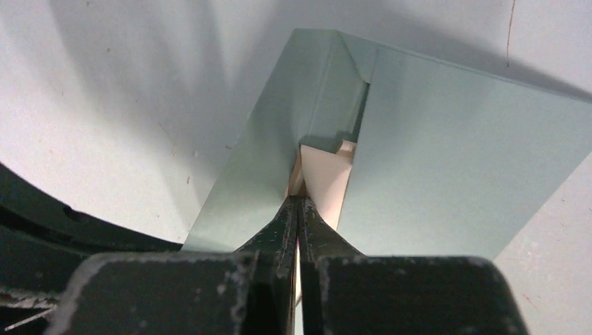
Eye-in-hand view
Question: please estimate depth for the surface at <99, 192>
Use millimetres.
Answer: 196 millimeters

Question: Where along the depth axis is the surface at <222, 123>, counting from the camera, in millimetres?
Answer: 150 millimeters

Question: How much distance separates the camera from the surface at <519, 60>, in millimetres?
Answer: 108 millimeters

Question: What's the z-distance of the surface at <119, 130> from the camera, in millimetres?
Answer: 166 millimeters

